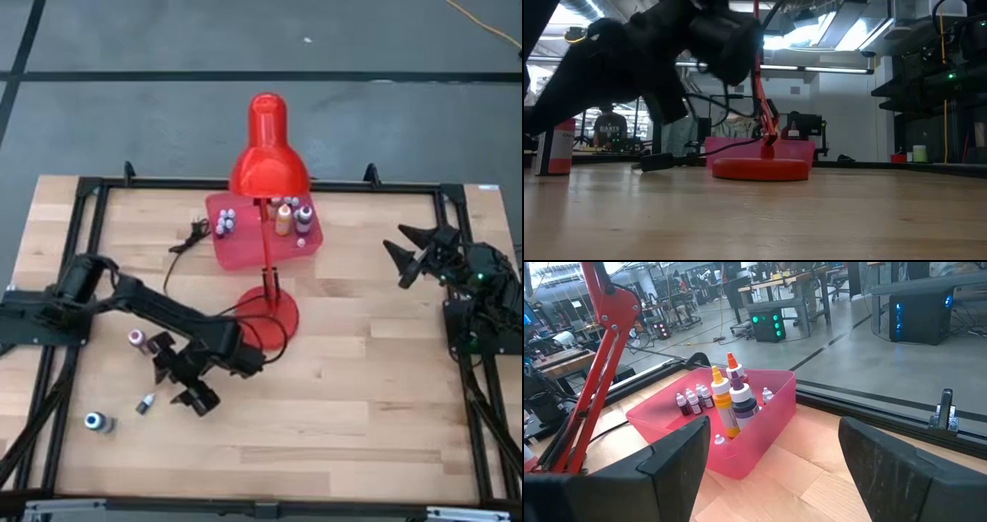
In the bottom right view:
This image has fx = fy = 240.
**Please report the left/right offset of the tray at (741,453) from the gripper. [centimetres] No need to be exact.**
Estimate: 3cm left.

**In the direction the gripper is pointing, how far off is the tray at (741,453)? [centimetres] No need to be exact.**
I'd say 14cm.

